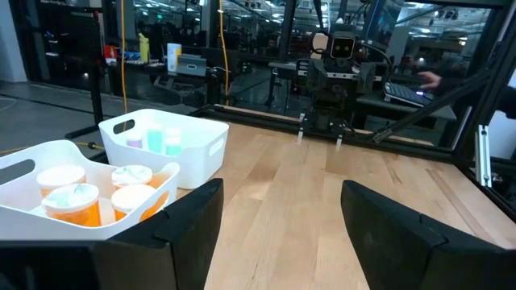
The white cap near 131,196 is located 22.9 centimeters from the end effector's fingertips.
